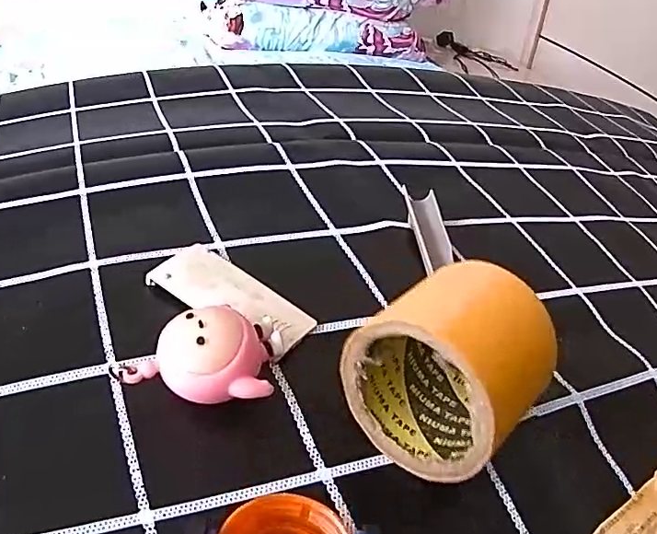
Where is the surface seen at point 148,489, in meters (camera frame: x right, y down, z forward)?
(-0.045, 0.055, 0.129)

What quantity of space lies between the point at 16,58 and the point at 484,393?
159.7 cm

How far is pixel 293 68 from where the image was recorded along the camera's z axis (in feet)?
1.239

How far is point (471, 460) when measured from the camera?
0.127 metres

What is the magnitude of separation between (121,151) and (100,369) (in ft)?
0.468

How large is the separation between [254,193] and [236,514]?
0.161 m

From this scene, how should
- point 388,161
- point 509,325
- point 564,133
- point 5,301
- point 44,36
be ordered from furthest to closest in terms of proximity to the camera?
1. point 44,36
2. point 564,133
3. point 388,161
4. point 5,301
5. point 509,325

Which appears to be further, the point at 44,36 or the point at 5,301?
the point at 44,36

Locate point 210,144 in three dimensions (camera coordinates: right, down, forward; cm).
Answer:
(-5.8, -6.4, 27.8)

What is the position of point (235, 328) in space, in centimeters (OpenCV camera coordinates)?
(-2.5, 1.6, 14.8)

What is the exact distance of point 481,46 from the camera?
84.13 inches

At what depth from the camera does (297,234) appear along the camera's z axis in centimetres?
22.7

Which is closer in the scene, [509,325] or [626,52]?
[509,325]

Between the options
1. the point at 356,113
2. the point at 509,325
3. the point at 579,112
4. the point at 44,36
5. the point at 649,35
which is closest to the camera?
the point at 509,325

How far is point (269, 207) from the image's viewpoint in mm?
238

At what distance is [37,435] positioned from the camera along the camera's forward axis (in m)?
0.135

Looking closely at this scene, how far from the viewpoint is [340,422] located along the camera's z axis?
157 millimetres

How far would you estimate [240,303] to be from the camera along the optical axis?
0.182 metres

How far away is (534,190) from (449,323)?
20.5 cm

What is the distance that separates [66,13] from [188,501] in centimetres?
181.2

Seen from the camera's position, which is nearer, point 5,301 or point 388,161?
point 5,301

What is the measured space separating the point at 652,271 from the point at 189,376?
245 millimetres

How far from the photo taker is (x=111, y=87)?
1.073 ft
